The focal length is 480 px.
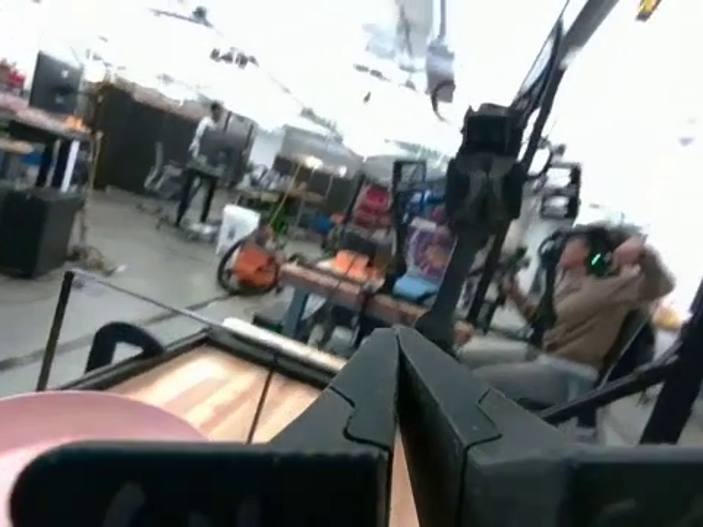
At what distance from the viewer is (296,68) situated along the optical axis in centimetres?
582.3

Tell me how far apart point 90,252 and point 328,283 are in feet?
11.710

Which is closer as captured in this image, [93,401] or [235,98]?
[93,401]

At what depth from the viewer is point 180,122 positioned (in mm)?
5922

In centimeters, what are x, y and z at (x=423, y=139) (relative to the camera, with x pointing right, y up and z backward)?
(88.7, 151.4, -581.2)

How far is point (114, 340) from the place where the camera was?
2.287ft

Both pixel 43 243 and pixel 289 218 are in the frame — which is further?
pixel 289 218

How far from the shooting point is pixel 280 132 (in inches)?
232.82

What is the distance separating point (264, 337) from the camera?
3.206 ft

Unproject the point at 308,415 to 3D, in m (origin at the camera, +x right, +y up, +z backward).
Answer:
(-0.006, -0.021, -0.065)

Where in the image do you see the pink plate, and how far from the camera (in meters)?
(15,439), 0.351 meters

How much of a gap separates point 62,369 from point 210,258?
336.9 centimetres

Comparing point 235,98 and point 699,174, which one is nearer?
point 699,174

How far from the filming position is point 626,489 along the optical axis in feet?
0.114

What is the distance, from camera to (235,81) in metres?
5.859

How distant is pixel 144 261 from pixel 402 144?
3.243 metres

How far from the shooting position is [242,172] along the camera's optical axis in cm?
595.7

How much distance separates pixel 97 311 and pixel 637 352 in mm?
3427
